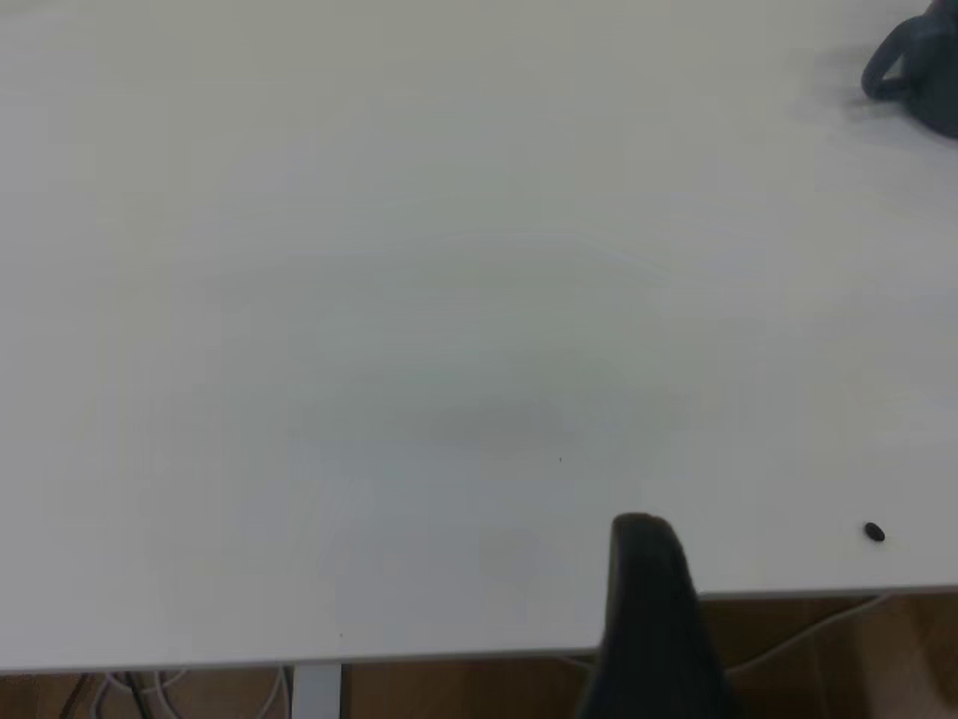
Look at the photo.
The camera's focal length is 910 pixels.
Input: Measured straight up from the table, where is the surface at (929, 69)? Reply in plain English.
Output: The surface at (929, 69) is 4.0 cm above the table.
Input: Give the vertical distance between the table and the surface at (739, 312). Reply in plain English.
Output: Relative to the table, the height of the surface at (739, 312) is 0.0 cm.
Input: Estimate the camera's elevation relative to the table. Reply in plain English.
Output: The lens's height over the table is 46.9 cm.
